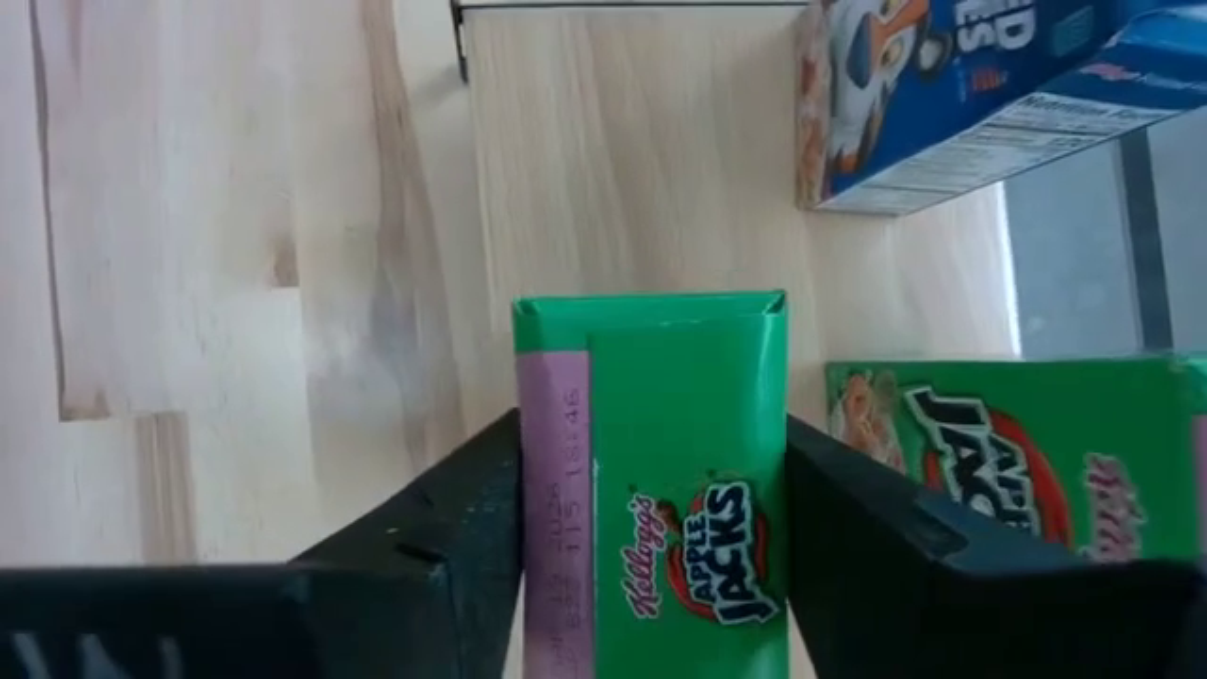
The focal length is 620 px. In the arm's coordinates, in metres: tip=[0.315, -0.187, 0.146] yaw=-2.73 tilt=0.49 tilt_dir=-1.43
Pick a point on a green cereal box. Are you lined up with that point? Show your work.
Green cereal box: at (1058, 444)
Spot straight below the gripper: (657, 444)
Gap right in the picture: about 0.089 m
Gap up in the picture: about -0.002 m
Picture right, in the arm's axes = (cos(yaw), sin(yaw)) = (cos(-2.73), sin(-2.73)) = (-0.916, -0.400)
Picture up, in the arm's axes = (-sin(yaw), cos(yaw)) = (0.400, -0.916)
Move = gap right * picture right + gap up * picture up = 0.089 * (-0.916, -0.400) + (-0.002) * (0.400, -0.916) = (-0.082, -0.034) m
Target = tip + move = (0.315, -0.187) + (-0.082, -0.034) = (0.233, -0.221) m
Distance to move = sqrt((-0.082)^2 + (-0.034)^2) = 0.089 m
Lined up (within 0.02 m)? 0.089 >= 0.02, so no
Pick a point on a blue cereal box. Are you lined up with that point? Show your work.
Blue cereal box: at (957, 91)
Spot straight below the gripper: (657, 444)
Gap right in the picture: about 0.076 m
Gap up in the picture: about 0.080 m
Picture right, in the arm's axes = (cos(yaw), sin(yaw)) = (cos(-2.73), sin(-2.73)) = (-0.916, -0.400)
Picture up, in the arm's axes = (-sin(yaw), cos(yaw)) = (0.400, -0.916)
Move = gap right * picture right + gap up * picture up = 0.076 * (-0.916, -0.400) + 0.080 * (0.400, -0.916) = (-0.038, -0.104) m
Target = tip + move = (0.315, -0.187) + (-0.038, -0.104) = (0.277, -0.291) m
Distance to move = sqrt((-0.038)^2 + (-0.104)^2) = 0.111 m
Lined up (within 0.02 m)? 0.111 >= 0.02, so no
